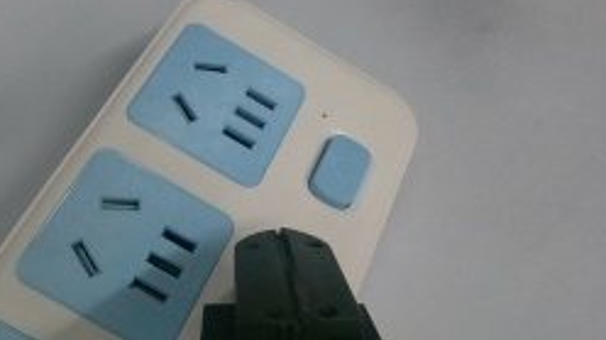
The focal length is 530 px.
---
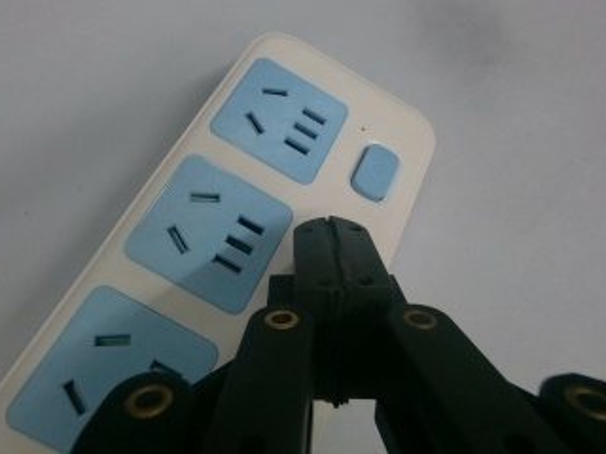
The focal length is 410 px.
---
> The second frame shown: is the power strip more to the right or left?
Left.
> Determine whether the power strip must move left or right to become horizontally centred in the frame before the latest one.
Right.
